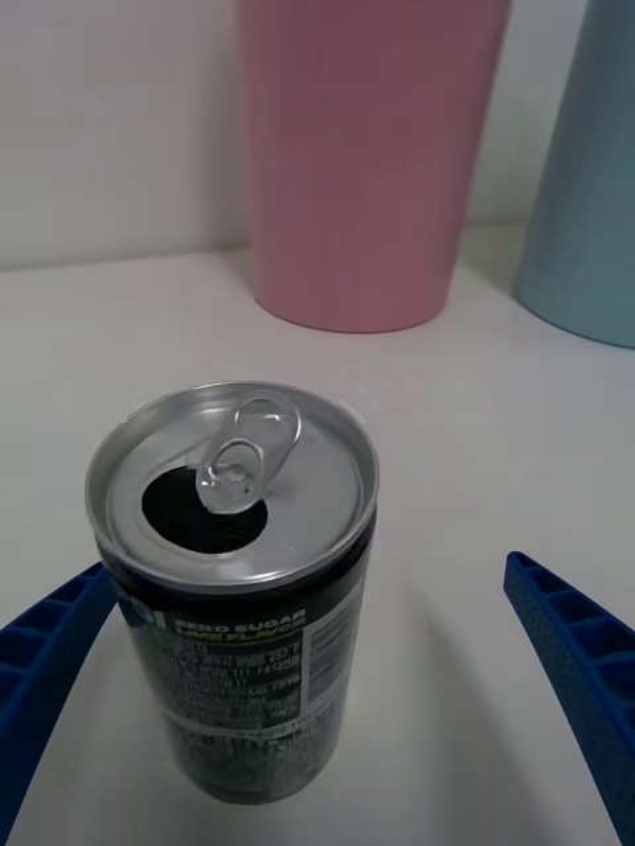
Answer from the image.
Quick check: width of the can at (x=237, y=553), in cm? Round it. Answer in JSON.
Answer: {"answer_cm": 5}
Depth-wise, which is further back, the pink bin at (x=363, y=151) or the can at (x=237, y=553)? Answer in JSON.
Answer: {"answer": "pink bin"}
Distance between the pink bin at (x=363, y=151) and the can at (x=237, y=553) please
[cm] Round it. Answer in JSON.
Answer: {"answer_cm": 26}
